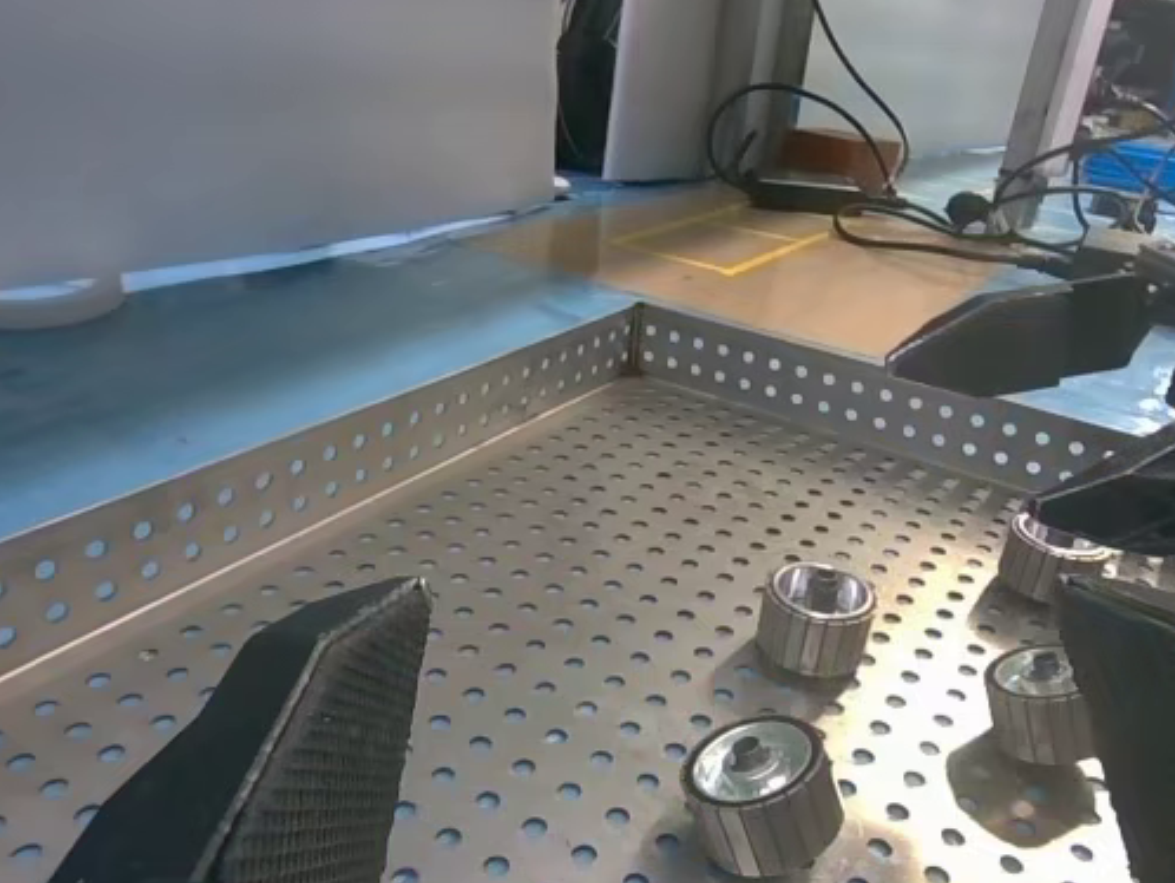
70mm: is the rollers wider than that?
No.

